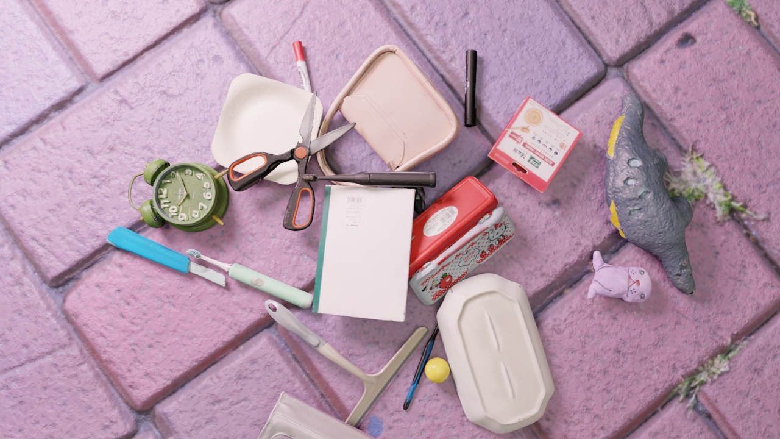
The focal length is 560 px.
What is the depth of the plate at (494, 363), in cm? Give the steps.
Edge pixels: (472, 276), (518, 429)
Real size across the line of sight ≈ 26.1 cm
Size in the image = √((518 - 472)² + (429 - 276)²) = 160 px
Distance = focal length × real size / size in the image = 560 × 26.1 / 160 = 91.3 cm
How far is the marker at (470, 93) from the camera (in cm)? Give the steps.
Edge pixels: (471, 49), (470, 127)
Real size across the line of sight ≈ 13.3 cm
Size in the image = √((471 - 470)² + (127 - 49)²) = 78 px
Distance = focal length × real size / size in the image = 560 × 13.3 / 78 = 95.5 cm
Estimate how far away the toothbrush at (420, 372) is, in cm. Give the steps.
Edge pixels: (437, 325), (405, 410)
Real size across the line of sight ≈ 15.0 cm
Size in the image = √((437 - 405)² + (410 - 325)²) = 91 px
Distance = focal length × real size / size in the image = 560 × 15.0 / 91 = 92.3 cm
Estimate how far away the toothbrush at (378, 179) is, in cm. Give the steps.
Edge pixels: (303, 176), (436, 180)
Real size across the line of sight ≈ 21.1 cm
Size in the image = √((436 - 303)² + (180 - 176)²) = 133 px
Distance = focal length × real size / size in the image = 560 × 21.1 / 133 = 88.8 cm
